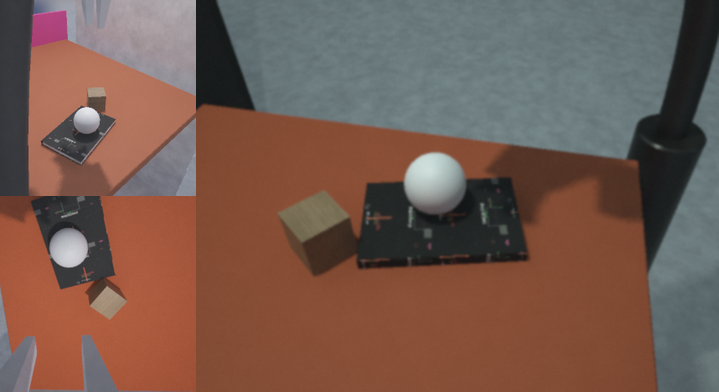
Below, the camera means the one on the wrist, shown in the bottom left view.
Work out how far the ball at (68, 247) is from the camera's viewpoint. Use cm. Somewhere near 27.6 centimeters.
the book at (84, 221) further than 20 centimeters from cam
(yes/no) Yes
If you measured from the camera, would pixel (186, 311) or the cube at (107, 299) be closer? Going with the cube at (107, 299).
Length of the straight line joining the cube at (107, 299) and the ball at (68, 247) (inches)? Somewhere around 5.0 inches.
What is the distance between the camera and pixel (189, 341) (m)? 0.482 meters.
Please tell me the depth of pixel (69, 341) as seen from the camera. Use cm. It's about 44.4 centimeters away.
